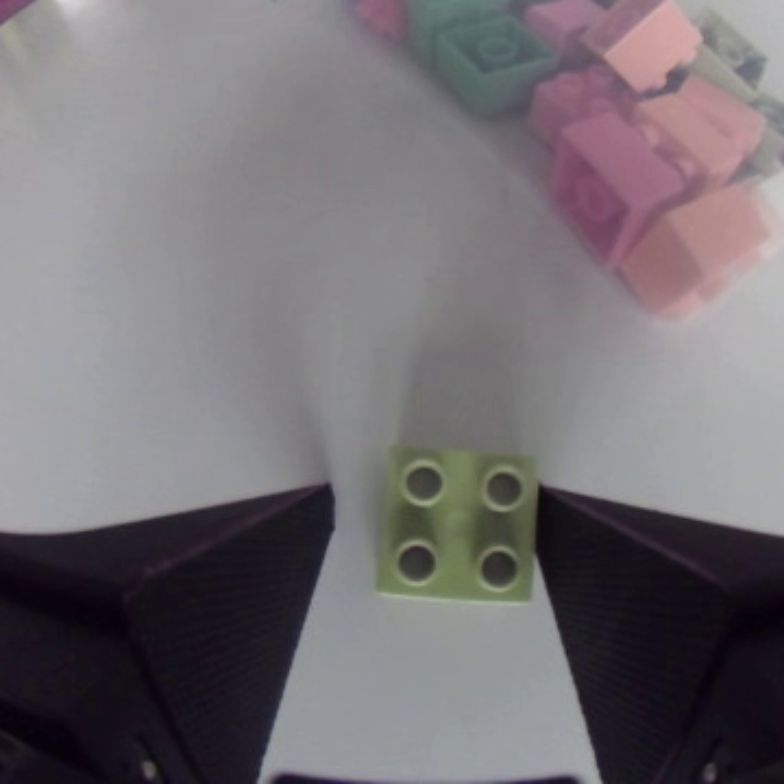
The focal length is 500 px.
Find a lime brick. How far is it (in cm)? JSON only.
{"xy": [458, 523], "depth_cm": 9.5}
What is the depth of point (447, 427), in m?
0.123
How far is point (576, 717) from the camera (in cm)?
9.7
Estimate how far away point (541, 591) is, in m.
0.109
